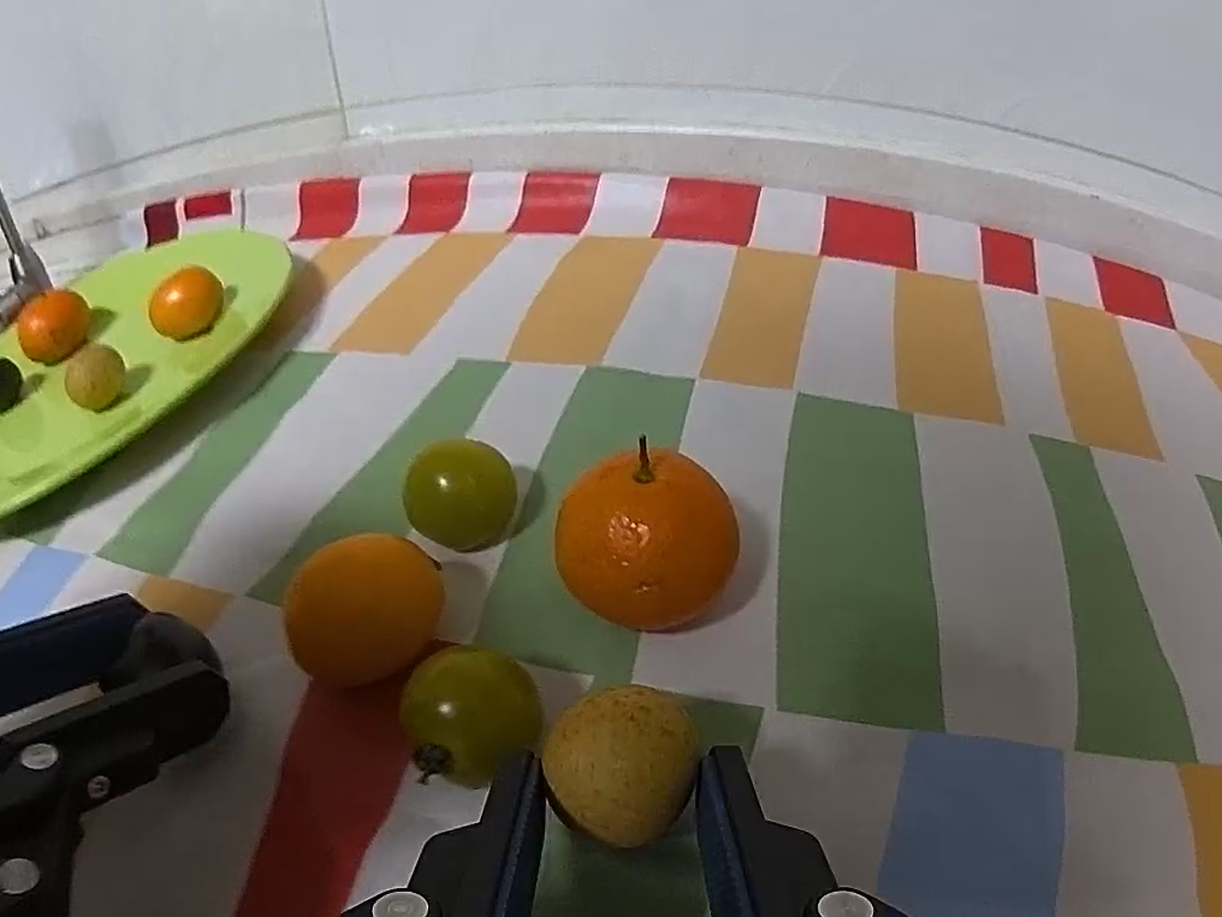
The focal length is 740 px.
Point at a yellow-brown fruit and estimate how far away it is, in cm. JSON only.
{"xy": [622, 763], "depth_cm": 11.3}
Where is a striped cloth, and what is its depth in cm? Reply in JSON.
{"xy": [971, 490], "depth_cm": 19.7}
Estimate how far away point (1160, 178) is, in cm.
25.6
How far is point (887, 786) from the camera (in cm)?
14.2
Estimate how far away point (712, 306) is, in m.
0.267
